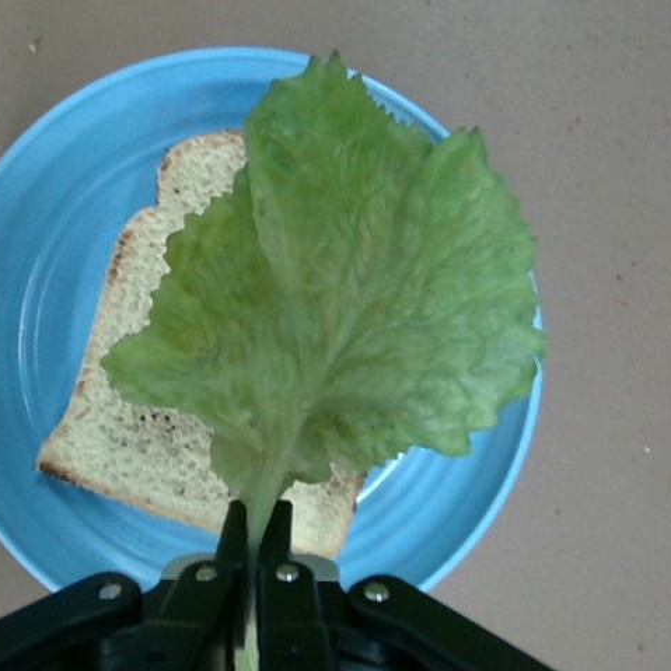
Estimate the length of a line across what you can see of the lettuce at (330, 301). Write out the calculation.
Real size: about 9.4 cm
Endpoints: (197, 415), (489, 166)
Apparent size = sqrt((489 - 197)^2 + (415 - 166)^2) = 384 px
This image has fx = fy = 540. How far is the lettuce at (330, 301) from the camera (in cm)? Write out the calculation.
Depth = focal length * real size / apparent size = 540 * 9.4 / 384 = 13.2 cm
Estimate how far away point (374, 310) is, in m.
0.127
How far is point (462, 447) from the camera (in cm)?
12.9
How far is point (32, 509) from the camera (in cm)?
18.6
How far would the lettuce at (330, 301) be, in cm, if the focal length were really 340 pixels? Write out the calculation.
Depth = focal length * real size / apparent size = 340 * 9.4 / 384 = 8.3 cm
